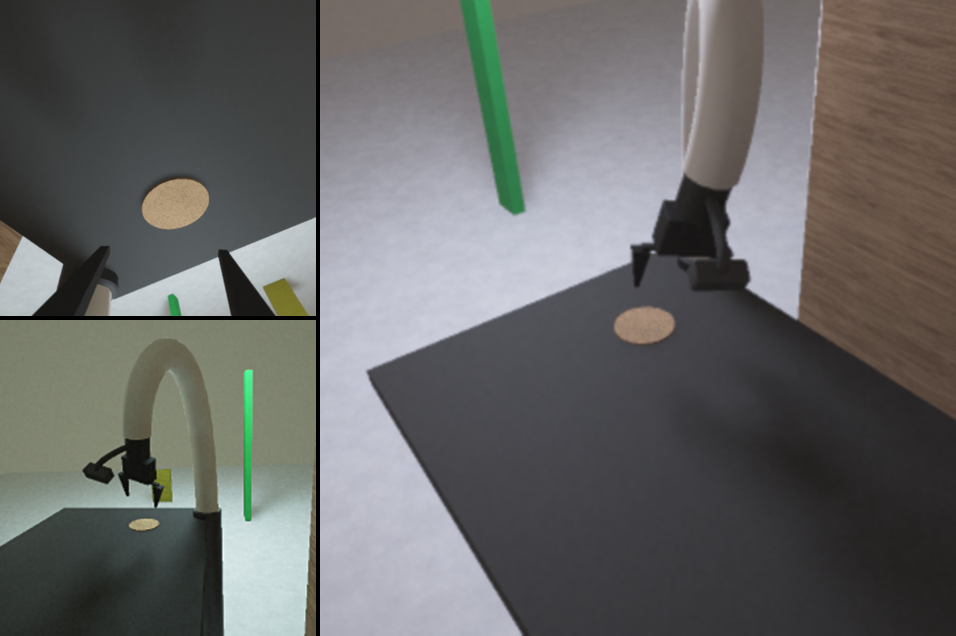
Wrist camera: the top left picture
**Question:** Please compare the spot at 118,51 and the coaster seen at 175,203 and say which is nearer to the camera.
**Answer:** spot at 118,51

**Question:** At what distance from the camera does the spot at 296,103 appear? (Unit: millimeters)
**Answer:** 212

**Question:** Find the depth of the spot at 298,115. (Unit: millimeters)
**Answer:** 220

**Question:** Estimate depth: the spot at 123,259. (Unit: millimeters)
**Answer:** 315

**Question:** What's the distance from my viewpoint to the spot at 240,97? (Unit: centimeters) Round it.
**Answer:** 20

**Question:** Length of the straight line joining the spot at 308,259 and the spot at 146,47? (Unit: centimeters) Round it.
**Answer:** 236

